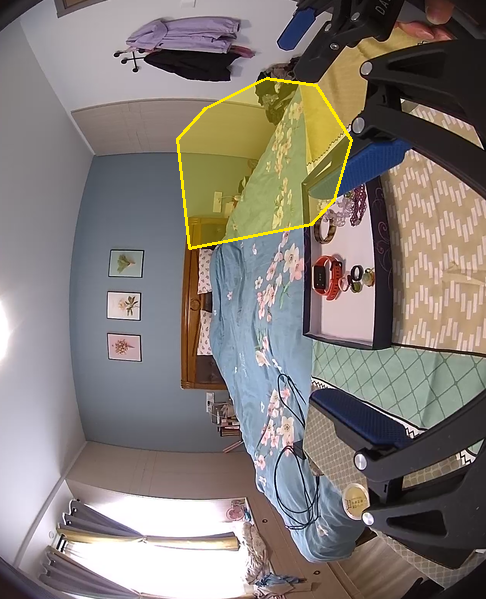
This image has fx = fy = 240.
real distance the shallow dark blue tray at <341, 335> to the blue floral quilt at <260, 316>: 0.59 m
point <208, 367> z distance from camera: 2.35 m
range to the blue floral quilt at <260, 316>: 0.92 m
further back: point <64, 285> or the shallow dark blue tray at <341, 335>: Point <64, 285>
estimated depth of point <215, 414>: 2.47 m
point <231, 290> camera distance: 1.85 m
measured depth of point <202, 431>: 2.48 m
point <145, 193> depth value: 2.32 m
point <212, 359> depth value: 2.35 m
